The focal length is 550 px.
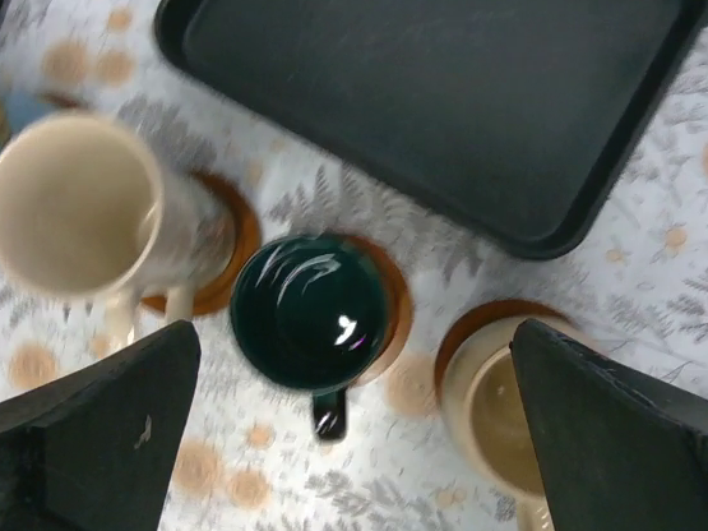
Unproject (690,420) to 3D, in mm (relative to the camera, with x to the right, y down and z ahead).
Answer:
(48, 22, 77)

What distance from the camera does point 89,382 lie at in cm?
9.8

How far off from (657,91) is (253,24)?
28.9 cm

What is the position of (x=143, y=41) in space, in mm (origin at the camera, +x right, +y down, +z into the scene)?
(-163, -173, 425)

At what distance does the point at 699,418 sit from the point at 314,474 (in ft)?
1.128

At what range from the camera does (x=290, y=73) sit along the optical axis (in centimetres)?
40.9

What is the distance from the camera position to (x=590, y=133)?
0.381 metres

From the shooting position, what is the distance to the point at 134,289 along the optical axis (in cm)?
27.3

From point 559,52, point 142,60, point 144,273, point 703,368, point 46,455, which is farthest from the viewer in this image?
point 142,60

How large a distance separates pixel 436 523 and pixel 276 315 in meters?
0.181

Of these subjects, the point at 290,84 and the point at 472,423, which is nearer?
the point at 472,423

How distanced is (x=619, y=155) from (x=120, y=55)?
37.3 cm

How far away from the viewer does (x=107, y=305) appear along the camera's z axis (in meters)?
0.276

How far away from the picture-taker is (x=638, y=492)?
0.082 metres

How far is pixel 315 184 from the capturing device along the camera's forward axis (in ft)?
1.320

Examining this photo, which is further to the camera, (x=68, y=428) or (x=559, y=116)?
(x=559, y=116)

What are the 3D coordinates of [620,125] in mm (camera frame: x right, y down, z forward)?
(184, -96, 376)

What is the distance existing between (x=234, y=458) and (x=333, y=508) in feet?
0.259

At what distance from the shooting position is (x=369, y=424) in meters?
0.387

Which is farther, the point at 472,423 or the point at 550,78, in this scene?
the point at 550,78

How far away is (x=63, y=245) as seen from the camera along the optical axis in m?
0.294

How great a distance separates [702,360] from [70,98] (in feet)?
1.628

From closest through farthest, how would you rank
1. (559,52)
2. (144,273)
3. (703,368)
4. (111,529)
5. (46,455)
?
(46,455)
(111,529)
(144,273)
(703,368)
(559,52)
